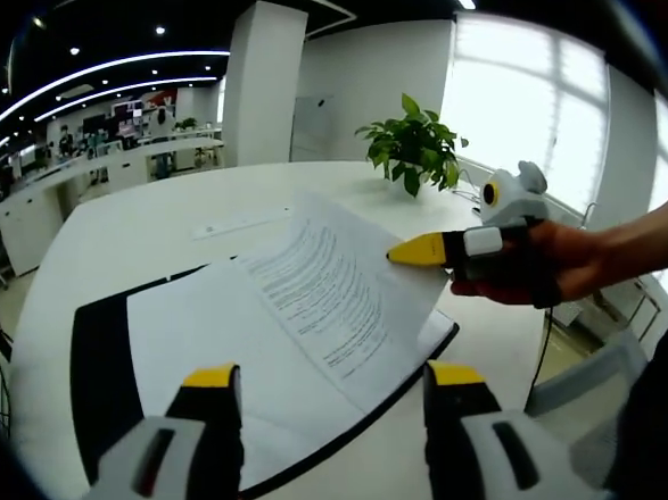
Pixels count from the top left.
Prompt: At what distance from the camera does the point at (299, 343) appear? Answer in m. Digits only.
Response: 0.24

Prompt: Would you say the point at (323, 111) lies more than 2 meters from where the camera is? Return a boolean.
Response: true

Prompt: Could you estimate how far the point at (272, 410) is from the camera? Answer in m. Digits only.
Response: 0.17

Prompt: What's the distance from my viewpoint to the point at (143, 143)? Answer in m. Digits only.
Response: 2.86

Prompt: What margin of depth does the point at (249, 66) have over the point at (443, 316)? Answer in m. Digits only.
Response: 1.64

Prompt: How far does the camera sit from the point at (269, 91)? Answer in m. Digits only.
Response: 2.27

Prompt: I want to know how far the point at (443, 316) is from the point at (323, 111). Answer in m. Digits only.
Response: 3.31

